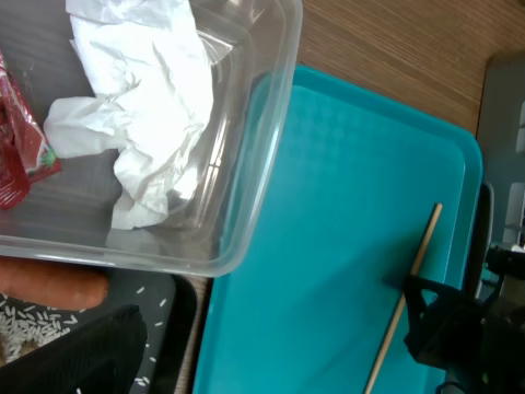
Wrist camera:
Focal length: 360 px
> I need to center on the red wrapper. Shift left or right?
left
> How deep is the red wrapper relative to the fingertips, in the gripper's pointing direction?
0.133 m
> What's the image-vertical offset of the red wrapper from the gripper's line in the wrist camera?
0.002 m up
